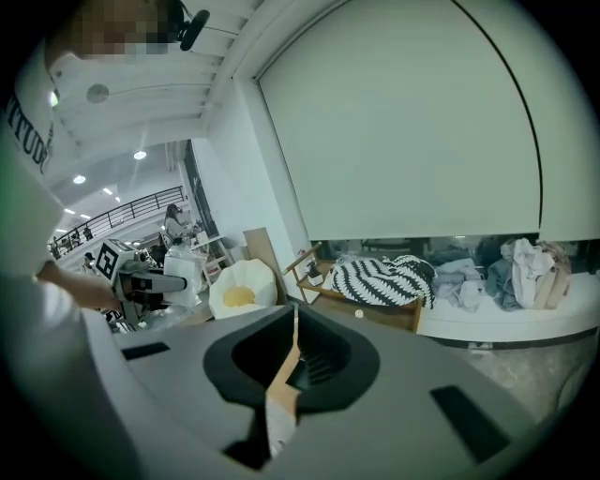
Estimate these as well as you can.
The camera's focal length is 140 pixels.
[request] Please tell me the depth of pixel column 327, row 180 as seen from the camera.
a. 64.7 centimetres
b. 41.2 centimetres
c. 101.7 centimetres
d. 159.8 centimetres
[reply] c.
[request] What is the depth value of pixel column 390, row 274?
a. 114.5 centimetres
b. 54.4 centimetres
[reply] b.
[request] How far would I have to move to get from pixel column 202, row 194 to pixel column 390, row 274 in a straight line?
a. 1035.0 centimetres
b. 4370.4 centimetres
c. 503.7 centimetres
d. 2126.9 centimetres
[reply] c.
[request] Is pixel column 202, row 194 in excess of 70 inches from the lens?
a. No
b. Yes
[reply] b.
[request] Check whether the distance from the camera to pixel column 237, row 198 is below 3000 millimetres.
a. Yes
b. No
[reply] a.
